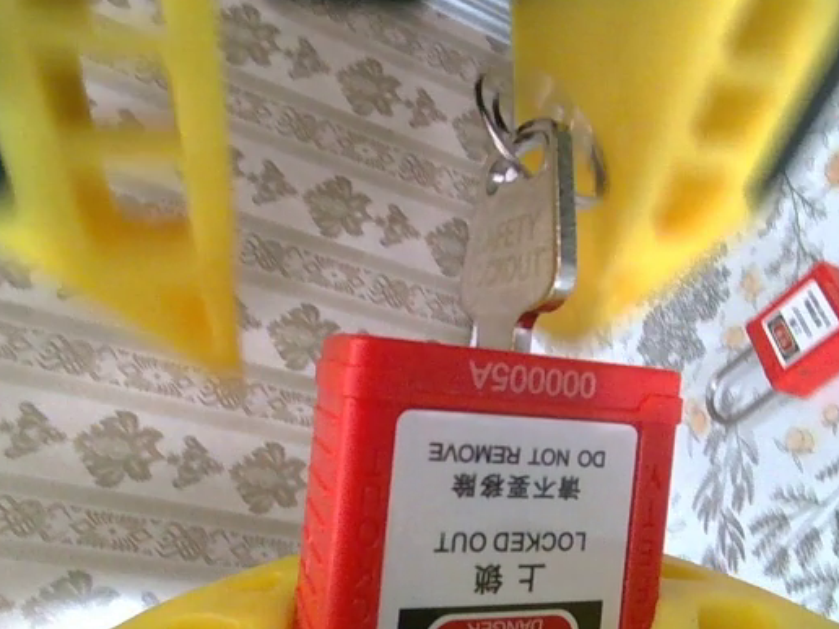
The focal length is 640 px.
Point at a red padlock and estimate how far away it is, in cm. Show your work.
Location: (821, 327)
Opposite edges: (760, 314), (814, 391)
Apparent size = √((814 - 760)² + (391 - 314)²) = 94 px
Real size ≈ 4.1 cm
Depth = focal length × real size / apparent size = 640 × 4.1 / 94 = 27.9 cm
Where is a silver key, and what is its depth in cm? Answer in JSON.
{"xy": [521, 254], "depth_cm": 8.3}
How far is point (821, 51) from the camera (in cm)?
7.4
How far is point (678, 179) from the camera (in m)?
0.083
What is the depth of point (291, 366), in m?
0.627
